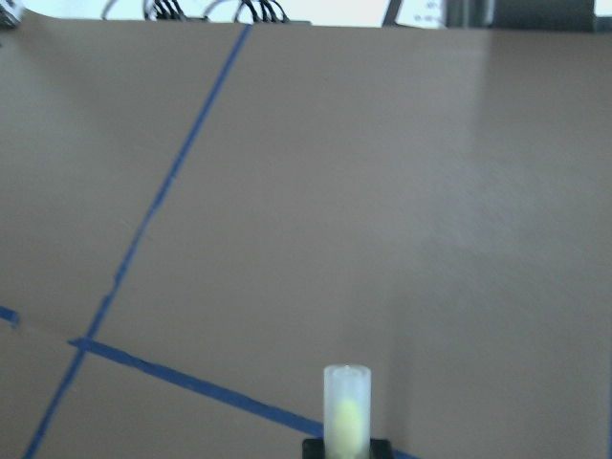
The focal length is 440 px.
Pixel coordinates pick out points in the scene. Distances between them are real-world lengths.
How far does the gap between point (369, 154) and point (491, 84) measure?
128mm

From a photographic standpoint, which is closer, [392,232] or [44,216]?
[392,232]

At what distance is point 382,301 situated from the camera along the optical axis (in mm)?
333

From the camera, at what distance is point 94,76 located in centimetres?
52.2

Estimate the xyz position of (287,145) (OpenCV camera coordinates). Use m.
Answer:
(-0.019, -0.077, 0.416)

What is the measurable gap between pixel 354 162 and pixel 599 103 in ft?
0.68

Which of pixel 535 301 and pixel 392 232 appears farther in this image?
pixel 392 232

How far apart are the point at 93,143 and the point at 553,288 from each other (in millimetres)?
454

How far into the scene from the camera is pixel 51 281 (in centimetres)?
40.6

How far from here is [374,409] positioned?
0.30 meters

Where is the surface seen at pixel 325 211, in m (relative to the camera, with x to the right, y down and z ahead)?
(0.016, -0.014, 0.377)

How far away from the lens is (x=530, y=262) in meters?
0.32

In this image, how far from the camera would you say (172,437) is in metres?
0.32

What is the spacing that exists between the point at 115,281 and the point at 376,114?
0.28 m

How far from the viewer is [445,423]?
11.36 inches

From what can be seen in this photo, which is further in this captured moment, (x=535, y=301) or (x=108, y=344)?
(x=108, y=344)

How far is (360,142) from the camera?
401mm

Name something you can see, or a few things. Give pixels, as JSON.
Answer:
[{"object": "black band", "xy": [381, 448]}]
